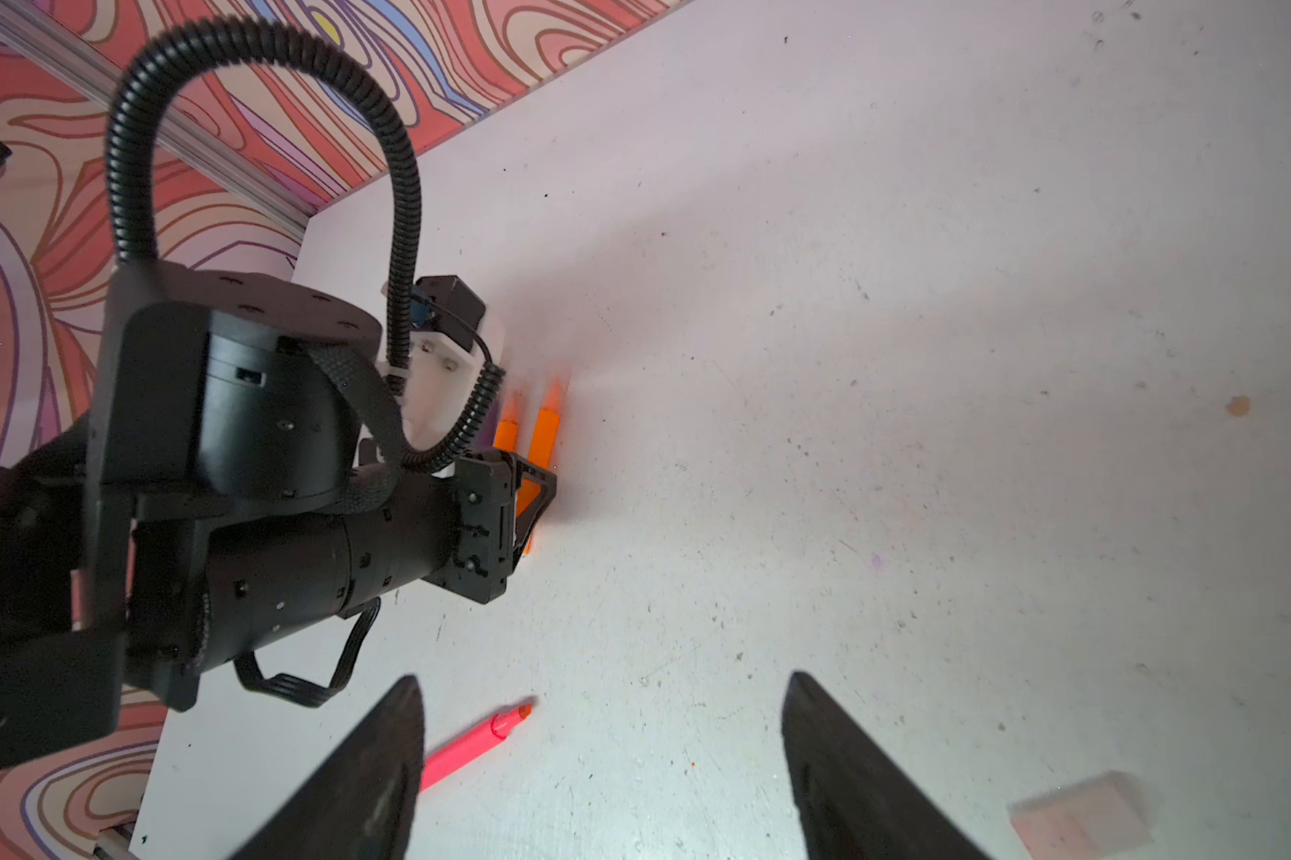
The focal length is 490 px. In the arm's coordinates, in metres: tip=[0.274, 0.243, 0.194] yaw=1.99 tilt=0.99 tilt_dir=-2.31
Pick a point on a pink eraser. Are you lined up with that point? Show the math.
Pink eraser: at (1081, 819)
Spot straight below the gripper: (784, 667)
Gap right in the image ≈ 0.096 m
Gap up in the image ≈ -0.046 m
Image right, in the arm's axes = (cos(yaw), sin(yaw)) = (cos(1.99), sin(1.99)) = (-0.407, 0.913)
Image up, in the arm's axes = (-sin(yaw), cos(yaw)) = (-0.913, -0.407)
Move = gap right * image right + gap up * image up = 0.096 * (-0.407, 0.913) + (-0.046) * (-0.913, -0.407) = (0.003, 0.106) m
Goal = tip + move = (0.274, 0.243) + (0.003, 0.106) = (0.277, 0.349) m
Distance to move = sqrt(0.003^2 + 0.106^2) = 0.106 m
Lined up (within 0.02 m)? 0.106 >= 0.02, so no
